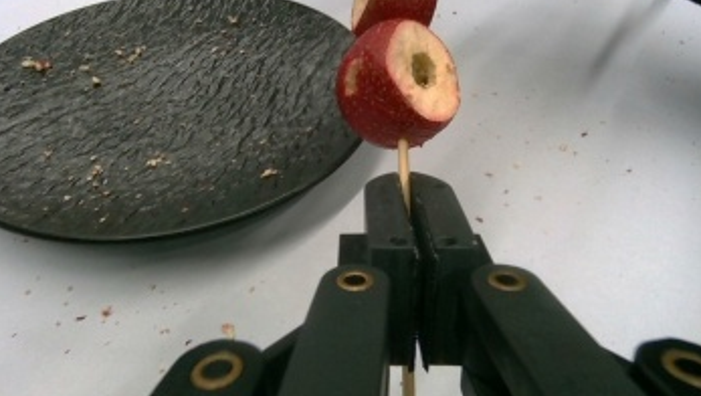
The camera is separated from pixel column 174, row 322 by 16.2 cm.
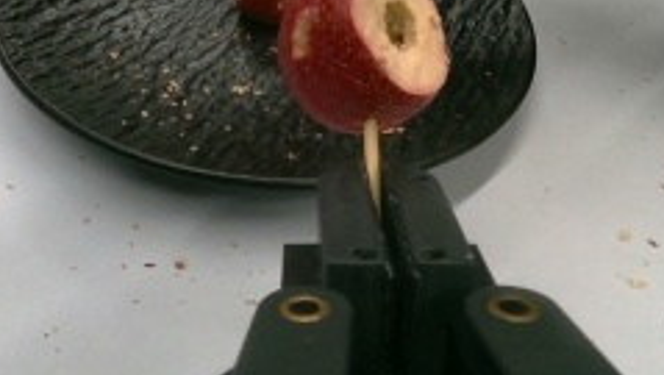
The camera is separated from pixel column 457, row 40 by 24.3 cm.
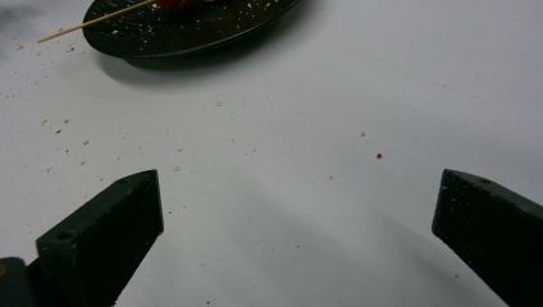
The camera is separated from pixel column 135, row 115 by 18.8 cm.
